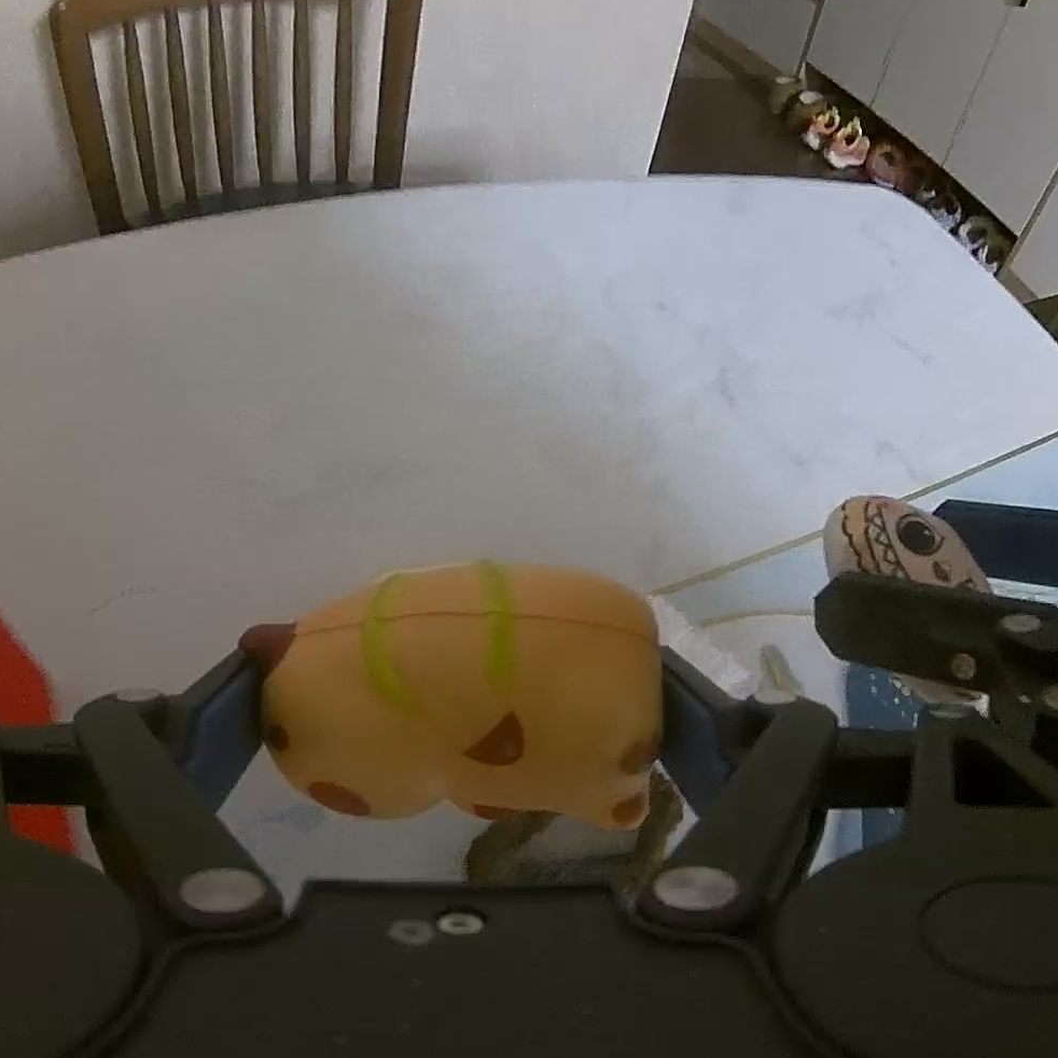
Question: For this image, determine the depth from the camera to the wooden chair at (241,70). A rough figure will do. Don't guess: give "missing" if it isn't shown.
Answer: ~914 millimeters

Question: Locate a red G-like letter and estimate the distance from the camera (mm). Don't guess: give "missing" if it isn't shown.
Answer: missing

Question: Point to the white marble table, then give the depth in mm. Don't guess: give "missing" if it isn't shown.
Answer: (372,342), 405 millimeters

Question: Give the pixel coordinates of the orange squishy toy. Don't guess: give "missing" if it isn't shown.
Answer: (469,686)

